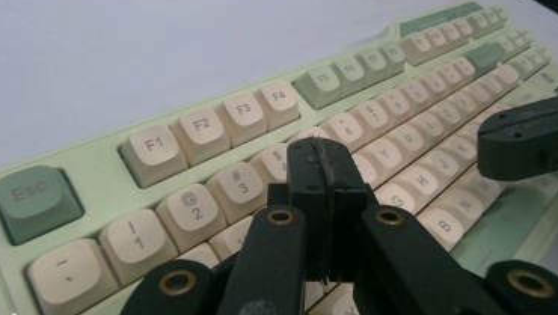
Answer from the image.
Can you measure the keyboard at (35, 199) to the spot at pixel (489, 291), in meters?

0.113

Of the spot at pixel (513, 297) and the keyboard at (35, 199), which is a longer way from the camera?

keyboard at (35, 199)

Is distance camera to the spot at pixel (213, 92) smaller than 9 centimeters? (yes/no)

No

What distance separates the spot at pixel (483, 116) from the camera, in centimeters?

18.5

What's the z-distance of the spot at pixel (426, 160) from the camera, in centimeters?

15.2

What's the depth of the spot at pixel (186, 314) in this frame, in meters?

0.050

